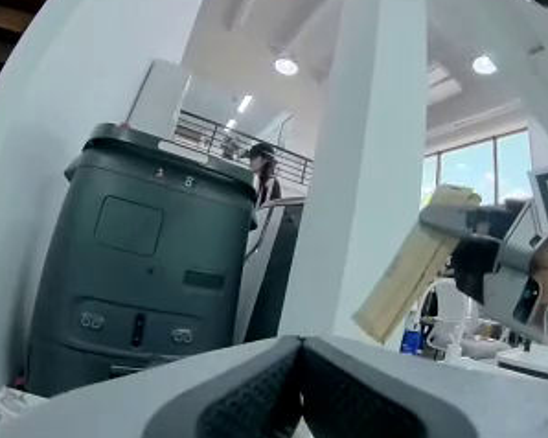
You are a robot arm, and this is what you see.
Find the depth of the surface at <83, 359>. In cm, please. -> 60
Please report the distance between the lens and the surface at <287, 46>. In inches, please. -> 226
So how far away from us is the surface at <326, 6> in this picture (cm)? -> 461
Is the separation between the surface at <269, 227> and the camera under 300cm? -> yep
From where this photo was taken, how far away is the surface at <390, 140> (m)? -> 0.61
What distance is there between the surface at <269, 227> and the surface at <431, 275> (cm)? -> 91
